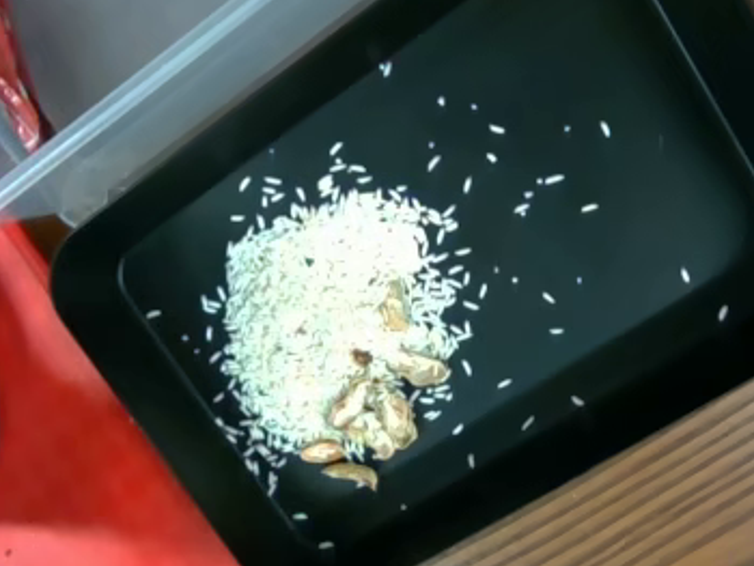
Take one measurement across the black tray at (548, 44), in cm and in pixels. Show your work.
True size ~ 19.3 cm
Edge pixels: (334, 35), (580, 472)
Size in pixels = sqrt((580 - 334)**2 + (472 - 35)**2) = 501 px
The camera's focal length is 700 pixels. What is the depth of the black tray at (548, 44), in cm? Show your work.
Distance from the camera = focal length * true size / size in pixels = 700 * 19.3 / 501 = 27.0 cm
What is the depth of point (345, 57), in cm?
26.5
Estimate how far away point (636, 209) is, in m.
0.281
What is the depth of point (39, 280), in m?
0.314
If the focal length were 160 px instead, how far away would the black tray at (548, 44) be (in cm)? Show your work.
Distance from the camera = focal length * true size / size in pixels = 160 * 19.3 / 501 = 6.2 cm
